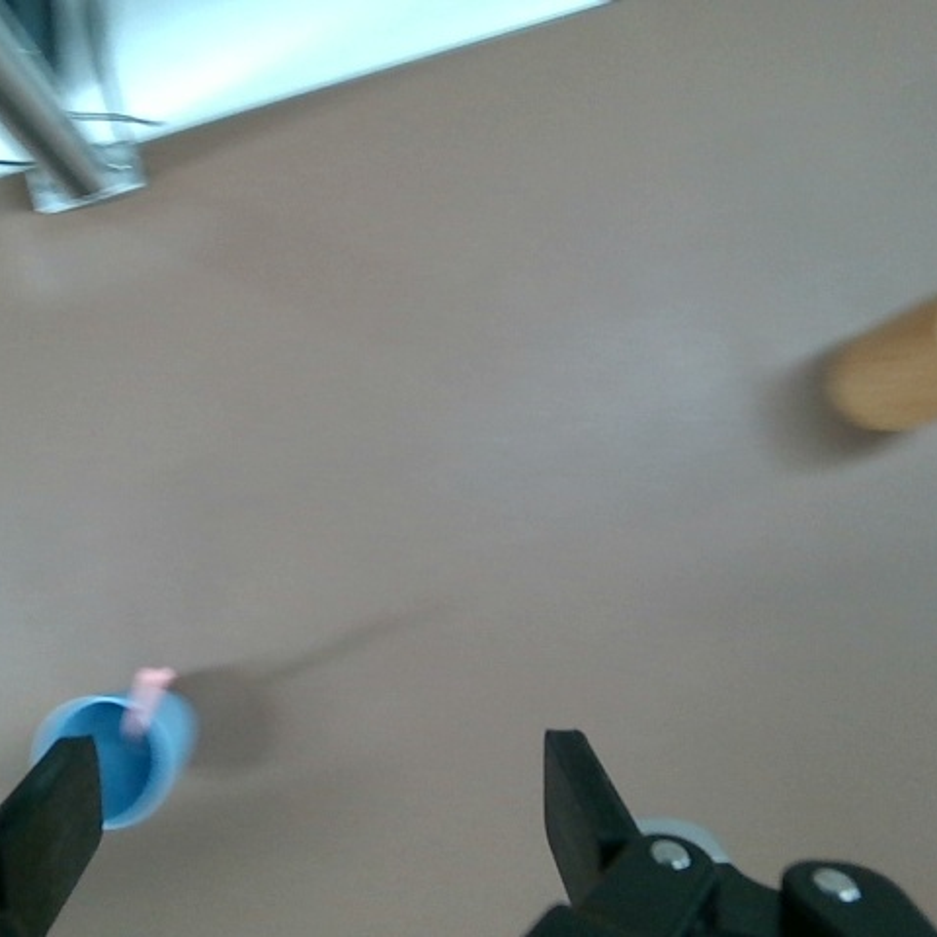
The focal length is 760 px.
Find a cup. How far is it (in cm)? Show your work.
Location: (141, 770)
Edge pixels: (74, 699), (170, 788)
Size in pixels = √((170 − 74)² + (788 − 699)²) = 131 px
Physical size ≈ 8.3 cm
Distance = focal length × physical size ÷ size in pixels = 760 × 8.3 ÷ 131 = 48.2 cm
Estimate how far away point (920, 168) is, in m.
0.578
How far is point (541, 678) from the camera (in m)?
0.553
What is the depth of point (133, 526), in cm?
57.5
